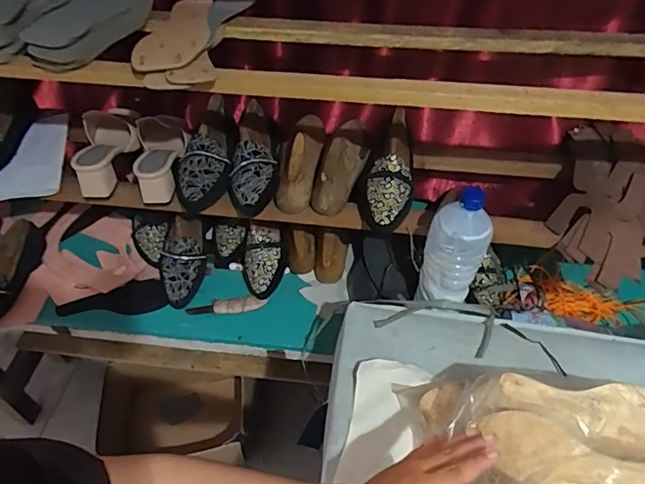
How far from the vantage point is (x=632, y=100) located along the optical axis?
575 millimetres

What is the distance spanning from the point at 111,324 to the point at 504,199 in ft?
2.621

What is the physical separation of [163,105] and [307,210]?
440mm

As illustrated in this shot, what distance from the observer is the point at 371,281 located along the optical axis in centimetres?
92.3

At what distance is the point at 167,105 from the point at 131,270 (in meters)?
0.350

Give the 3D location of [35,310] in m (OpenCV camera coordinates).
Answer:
(-0.524, 0.125, 0.887)

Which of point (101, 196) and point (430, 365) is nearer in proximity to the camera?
point (430, 365)

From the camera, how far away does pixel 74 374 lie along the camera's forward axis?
1500 mm

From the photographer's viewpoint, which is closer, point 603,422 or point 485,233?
point 603,422

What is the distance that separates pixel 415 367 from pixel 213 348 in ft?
1.268

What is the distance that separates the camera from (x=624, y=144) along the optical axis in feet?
2.764

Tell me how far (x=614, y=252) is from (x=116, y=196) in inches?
30.46

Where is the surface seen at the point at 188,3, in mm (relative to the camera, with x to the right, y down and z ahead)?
(-201, -358, 740)

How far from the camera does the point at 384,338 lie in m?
0.706

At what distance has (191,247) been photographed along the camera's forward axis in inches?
34.99

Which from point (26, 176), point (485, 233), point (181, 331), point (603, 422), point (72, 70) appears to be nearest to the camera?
point (603, 422)

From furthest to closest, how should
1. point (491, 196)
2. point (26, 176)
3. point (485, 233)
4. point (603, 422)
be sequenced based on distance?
point (491, 196)
point (26, 176)
point (485, 233)
point (603, 422)

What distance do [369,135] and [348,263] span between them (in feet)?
0.819

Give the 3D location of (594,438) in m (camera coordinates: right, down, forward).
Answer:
(0.281, 0.203, 0.506)

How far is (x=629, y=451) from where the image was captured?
50.8cm

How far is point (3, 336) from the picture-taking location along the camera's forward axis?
4.797 ft

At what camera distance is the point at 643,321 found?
0.853 meters

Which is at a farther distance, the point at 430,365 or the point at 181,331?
the point at 181,331
